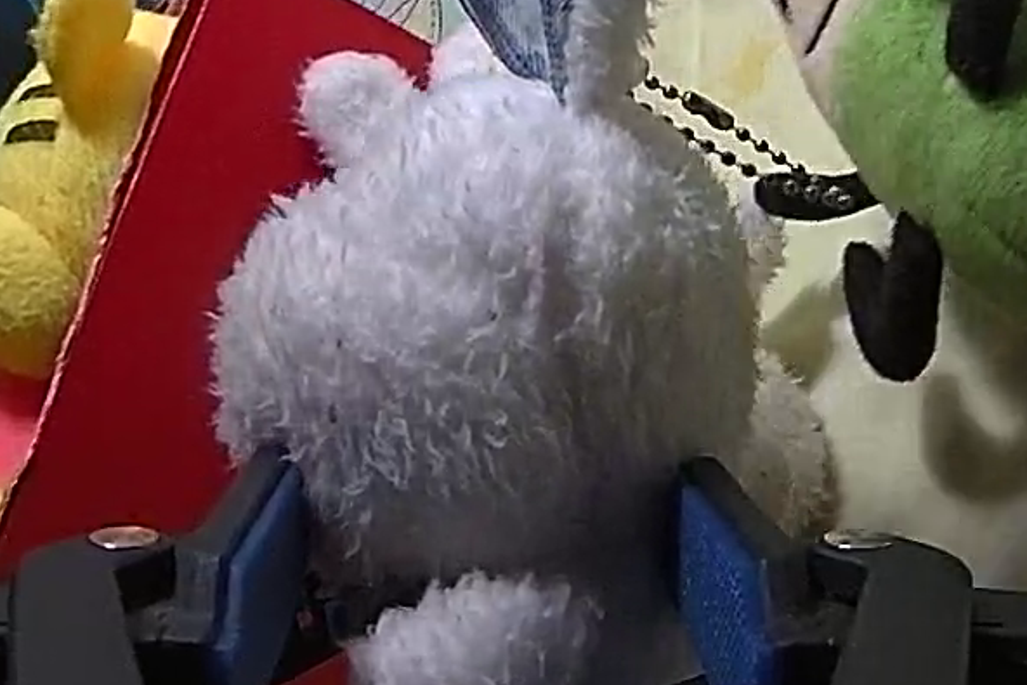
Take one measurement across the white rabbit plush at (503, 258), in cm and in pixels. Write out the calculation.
Actual span ≈ 6.0 cm
Edge pixels: (216, 321), (741, 206)
Span in pixels = √((741 − 216)² + (321 − 206)²) = 537 px
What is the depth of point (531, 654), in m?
0.123
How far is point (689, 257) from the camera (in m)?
0.134
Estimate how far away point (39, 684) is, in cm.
7.3
